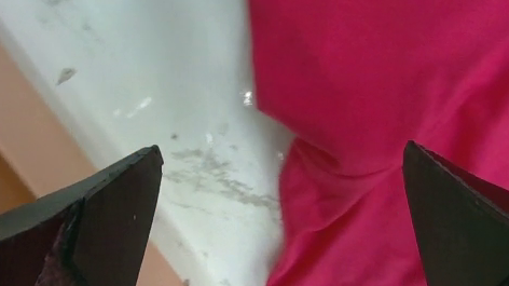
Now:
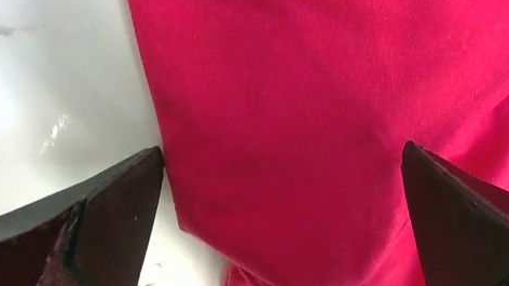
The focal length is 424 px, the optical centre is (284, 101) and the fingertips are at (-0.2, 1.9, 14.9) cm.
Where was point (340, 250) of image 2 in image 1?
[377, 134]
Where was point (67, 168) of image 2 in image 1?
[183, 59]
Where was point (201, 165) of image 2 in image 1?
[276, 64]
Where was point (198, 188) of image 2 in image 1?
[272, 80]
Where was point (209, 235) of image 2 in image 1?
[277, 113]
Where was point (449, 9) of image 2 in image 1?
out of view
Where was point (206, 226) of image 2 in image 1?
[276, 105]
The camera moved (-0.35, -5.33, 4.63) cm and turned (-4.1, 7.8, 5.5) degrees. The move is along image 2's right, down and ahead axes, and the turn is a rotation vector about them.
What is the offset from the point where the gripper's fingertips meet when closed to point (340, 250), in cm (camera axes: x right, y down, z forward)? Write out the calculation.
Same point in image 1: (377, 134)
Lens distortion: small
Without the rotation = (377, 134) rotated by (4.1, -7.8, -5.5) degrees = (319, 97)
Parallax in y = 97 - 250 = -153 px
Pixels from centre = 97 - 101 = -4 px
Depth = (focal length * move down - pixels from centre * move ahead) / parallax = (424 * (-5.33) - (-4) * 4.63) / (-153) = (-2259.92 - (-18.52)) / (-153) = -2241.4 / (-153) = 14.6 cm
Right of the camera = (x - centre x) * depth / focal length = (340 - 284) * 14.6 / 424 = 1.9 cm
Down from the camera = (y - centre y) * depth / focal length = (250 - 101) * 14.6 / 424 = 5.1 cm
From the fingertips = (right, down, depth) - fingertips = (1.9, 5.1, 14.6) - (-0.2, 1.9, 14.9) = (2.1, 3.2, -0.3) cm
Would the fingertips close on that exact spot? no
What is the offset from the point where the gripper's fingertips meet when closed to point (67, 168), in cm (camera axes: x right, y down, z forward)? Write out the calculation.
Same point in image 1: (183, 59)
Lens distortion: small
Without the rotation = (183, 59) rotated by (4.1, -7.8, -5.5) degrees = (113, 39)
Parallax in y = 39 - 168 = -129 px
Pixels from centre = 39 - 101 = -62 px
Depth = (focal length * move down - pixels from centre * move ahead) / parallax = (424 * (-5.33) - (-62) * 4.63) / (-129) = (-2259.92 - (-287.06)) / (-129) = -1972.86 / (-129) = 15.3 cm
Right of the camera = (x - centre x) * depth / focal length = (67 - 284) * 15.3 / 424 = -7.8 cm
Down from the camera = (y - centre y) * depth / focal length = (168 - 101) * 15.3 / 424 = 2.4 cm
From the fingertips = (right, down, depth) - fingertips = (-7.8, 2.4, 15.3) - (-0.2, 1.9, 14.9) = (-7.6, 0.5, 0.4) cm
Would the fingertips close on that exact spot? no
